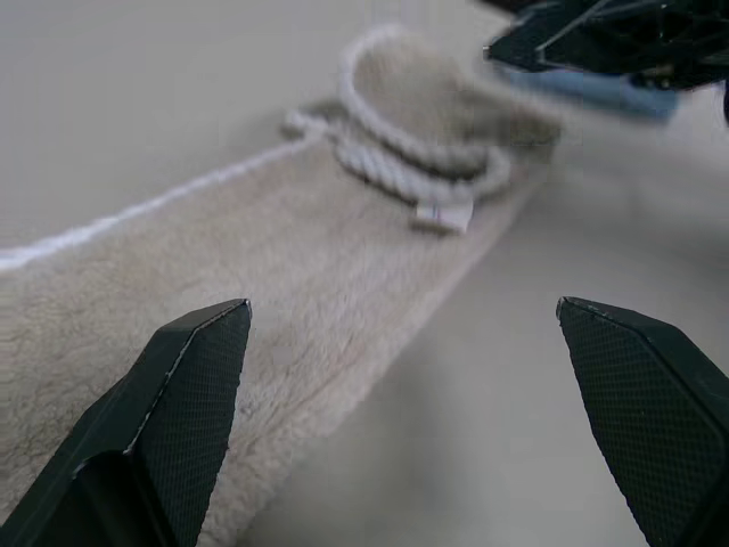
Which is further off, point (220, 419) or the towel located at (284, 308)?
the towel located at (284, 308)
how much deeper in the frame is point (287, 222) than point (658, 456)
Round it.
approximately 0.12 m
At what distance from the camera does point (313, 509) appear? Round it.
approximately 0.12 m
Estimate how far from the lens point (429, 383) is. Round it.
approximately 0.15 m
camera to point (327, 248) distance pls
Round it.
approximately 0.18 m
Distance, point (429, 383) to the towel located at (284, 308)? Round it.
approximately 0.06 m
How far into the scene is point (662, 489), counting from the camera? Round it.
approximately 0.07 m
